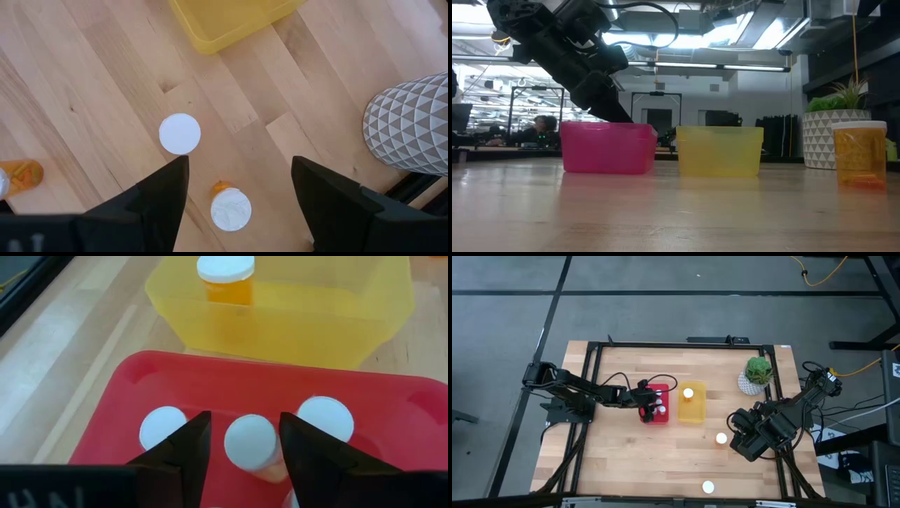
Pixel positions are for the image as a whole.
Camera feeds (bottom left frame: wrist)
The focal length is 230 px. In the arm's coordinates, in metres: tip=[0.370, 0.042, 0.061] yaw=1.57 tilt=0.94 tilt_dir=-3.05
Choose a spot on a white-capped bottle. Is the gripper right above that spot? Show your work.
White-capped bottle: at (250, 441)
Where the gripper would land: (247, 424)
Gap right in the image ≈ 0.001 m
Gap up in the image ≈ -0.008 m
Image right, in the arm's axes = (cos(yaw), sin(yaw)) = (cos(1.57), sin(1.57)) = (0.001, 1.000)
Image up, in the arm's axes = (-sin(yaw), cos(yaw)) = (-1.000, 0.001)
Move = gap right * image right + gap up * image up = 0.001 * (0.001, 1.000) + (-0.008) * (-1.000, 0.001) = (0.008, 0.001) m
Target = tip + move = (0.370, 0.042) + (0.008, 0.001) = (0.378, 0.043) m
Length of the move = sqrt(0.008^2 + 0.001^2) = 0.008 m
Lined up (within 0.02 m)? 0.008 < 0.02, so yes
